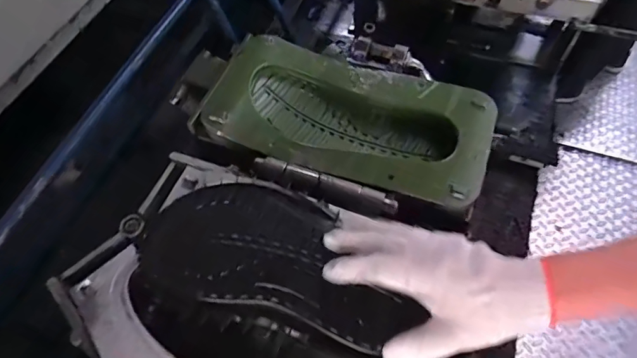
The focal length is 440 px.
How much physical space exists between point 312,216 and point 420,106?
20.7 centimetres

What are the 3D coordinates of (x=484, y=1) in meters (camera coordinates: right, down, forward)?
(0.255, -0.272, 0.670)

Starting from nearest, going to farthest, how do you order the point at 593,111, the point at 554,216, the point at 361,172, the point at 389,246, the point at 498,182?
1. the point at 389,246
2. the point at 361,172
3. the point at 498,182
4. the point at 554,216
5. the point at 593,111

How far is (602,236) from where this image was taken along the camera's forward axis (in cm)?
124.1

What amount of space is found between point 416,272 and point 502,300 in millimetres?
62

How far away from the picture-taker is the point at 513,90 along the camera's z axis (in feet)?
2.426

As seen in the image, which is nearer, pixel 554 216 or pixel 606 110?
pixel 554 216

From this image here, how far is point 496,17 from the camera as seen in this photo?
2.506 ft

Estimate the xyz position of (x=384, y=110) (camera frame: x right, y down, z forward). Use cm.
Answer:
(8.1, -8.5, 54.3)

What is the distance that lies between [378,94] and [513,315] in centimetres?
31.4

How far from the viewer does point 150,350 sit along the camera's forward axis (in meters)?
0.383

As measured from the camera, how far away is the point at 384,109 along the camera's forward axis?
0.543 m

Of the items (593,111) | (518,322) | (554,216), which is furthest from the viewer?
(593,111)

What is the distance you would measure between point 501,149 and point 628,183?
974 millimetres

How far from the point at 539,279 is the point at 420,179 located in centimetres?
17.1

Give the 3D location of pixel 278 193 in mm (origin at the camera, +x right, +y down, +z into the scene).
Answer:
(-39, 15, 428)

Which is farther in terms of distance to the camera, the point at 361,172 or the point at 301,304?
the point at 361,172

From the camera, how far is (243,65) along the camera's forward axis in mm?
556

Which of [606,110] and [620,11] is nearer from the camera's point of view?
[620,11]

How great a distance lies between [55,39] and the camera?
3.140 feet

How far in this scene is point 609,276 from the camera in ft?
1.033

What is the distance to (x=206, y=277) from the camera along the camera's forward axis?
1.279ft

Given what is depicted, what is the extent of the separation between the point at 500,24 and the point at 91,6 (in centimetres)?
89.2
